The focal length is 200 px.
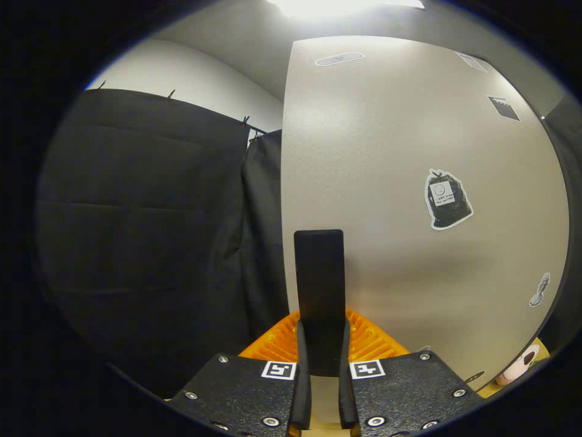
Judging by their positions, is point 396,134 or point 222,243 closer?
point 396,134

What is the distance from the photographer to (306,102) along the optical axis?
175 mm

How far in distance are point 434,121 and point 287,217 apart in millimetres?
174

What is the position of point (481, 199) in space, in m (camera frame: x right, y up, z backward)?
(0.158, 0.020, -0.105)

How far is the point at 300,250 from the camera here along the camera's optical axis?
4.88 inches

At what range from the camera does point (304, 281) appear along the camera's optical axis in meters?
0.121

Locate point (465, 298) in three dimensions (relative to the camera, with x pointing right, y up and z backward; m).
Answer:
(0.151, -0.082, -0.106)

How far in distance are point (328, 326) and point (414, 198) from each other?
0.421 feet

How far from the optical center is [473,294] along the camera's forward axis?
102 millimetres

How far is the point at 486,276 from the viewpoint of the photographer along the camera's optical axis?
96 mm

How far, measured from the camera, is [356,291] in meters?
0.147

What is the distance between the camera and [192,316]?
2.078 ft

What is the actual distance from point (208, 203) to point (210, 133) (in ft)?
1.296

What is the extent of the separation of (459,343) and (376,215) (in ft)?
0.589

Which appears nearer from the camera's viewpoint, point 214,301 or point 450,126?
point 450,126

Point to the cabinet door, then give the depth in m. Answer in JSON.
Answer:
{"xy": [418, 200], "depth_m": 0.131}

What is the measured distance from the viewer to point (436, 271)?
0.401 feet

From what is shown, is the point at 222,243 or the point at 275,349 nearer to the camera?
the point at 275,349
